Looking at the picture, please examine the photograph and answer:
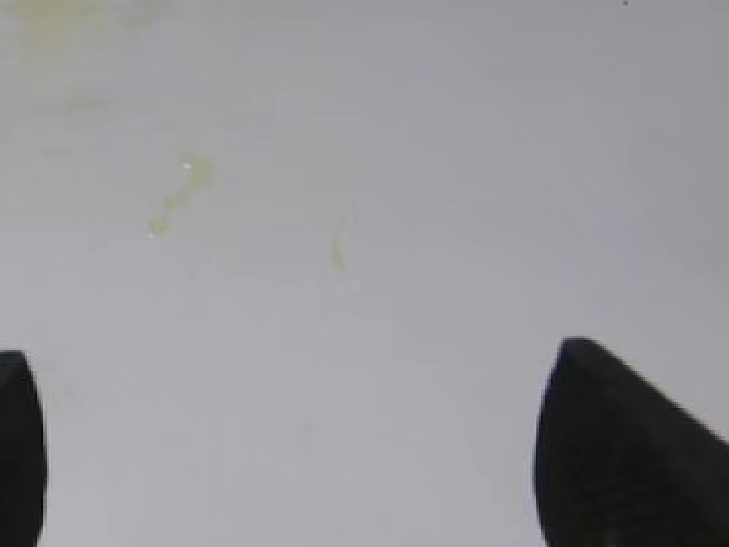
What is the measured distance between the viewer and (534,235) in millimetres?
400

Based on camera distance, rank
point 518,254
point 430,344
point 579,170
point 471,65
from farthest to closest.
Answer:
point 471,65
point 579,170
point 518,254
point 430,344

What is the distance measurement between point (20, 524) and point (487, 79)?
37.4 cm

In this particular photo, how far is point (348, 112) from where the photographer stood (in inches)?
16.98

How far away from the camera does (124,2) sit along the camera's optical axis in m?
0.463

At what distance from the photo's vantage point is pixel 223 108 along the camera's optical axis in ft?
1.401

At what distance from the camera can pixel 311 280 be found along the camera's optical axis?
37.7 centimetres

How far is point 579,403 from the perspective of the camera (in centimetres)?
10.9

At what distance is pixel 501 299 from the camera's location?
0.380 m

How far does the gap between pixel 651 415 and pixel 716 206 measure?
34.0 centimetres

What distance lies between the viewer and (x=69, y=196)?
391 mm

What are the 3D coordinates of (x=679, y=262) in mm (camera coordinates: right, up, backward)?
(126, 5, -397)

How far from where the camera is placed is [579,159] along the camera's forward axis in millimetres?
426

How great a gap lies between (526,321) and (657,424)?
0.910ft

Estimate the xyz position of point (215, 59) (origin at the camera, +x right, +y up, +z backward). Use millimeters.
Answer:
(-70, 101, -445)

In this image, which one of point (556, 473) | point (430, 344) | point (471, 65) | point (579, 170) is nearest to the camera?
point (556, 473)

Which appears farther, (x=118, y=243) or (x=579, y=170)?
(x=579, y=170)

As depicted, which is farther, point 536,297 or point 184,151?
point 184,151

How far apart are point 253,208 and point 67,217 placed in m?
0.076

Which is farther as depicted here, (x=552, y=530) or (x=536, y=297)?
(x=536, y=297)

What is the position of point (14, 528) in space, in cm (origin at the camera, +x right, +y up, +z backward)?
(-3.9, -2.9, -10.7)

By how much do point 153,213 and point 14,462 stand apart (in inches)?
11.43

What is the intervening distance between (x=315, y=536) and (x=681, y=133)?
0.248m
